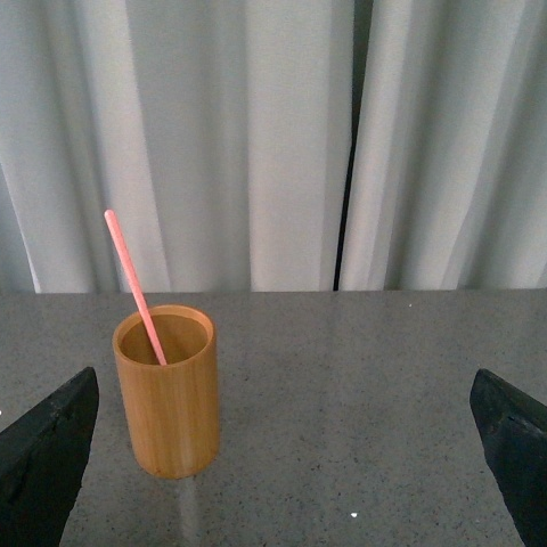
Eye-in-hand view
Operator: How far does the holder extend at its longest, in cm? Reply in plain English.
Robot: around 14.7 cm
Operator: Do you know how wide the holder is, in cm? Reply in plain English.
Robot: 7.5 cm, roughly.
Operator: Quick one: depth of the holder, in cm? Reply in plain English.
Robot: 33.8 cm, roughly.
